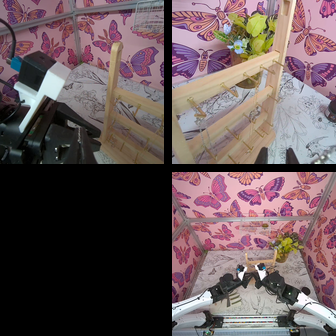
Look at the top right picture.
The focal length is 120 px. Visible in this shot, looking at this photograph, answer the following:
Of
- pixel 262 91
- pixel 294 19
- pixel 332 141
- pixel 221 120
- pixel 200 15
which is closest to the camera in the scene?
pixel 221 120

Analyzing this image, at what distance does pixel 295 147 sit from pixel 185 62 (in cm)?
54.6

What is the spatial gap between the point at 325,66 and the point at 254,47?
37.9cm

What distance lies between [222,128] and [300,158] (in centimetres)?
27.6

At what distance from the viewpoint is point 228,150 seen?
26.9 centimetres

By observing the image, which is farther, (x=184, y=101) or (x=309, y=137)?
(x=309, y=137)

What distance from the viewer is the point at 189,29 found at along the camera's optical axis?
537 millimetres

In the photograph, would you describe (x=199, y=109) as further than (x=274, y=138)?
No

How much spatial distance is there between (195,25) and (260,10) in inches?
14.12

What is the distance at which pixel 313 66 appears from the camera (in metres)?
0.63

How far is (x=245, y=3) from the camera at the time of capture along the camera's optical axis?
63.5 cm

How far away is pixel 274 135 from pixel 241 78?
0.904ft

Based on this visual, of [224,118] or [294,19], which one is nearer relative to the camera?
[224,118]

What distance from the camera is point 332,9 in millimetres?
482

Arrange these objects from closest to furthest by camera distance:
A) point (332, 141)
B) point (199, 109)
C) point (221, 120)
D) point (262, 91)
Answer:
point (199, 109) < point (221, 120) < point (262, 91) < point (332, 141)

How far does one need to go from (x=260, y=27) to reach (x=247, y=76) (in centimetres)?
33.3

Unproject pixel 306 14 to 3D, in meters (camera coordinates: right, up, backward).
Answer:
(0.267, 0.323, -0.579)

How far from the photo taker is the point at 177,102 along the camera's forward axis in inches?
5.47

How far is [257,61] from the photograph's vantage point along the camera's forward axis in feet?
0.71

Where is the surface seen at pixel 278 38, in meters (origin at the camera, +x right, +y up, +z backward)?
(0.052, 0.083, -0.245)

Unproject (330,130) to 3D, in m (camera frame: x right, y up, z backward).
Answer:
(0.304, -0.181, -0.424)

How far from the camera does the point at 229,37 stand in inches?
16.82

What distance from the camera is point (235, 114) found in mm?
237
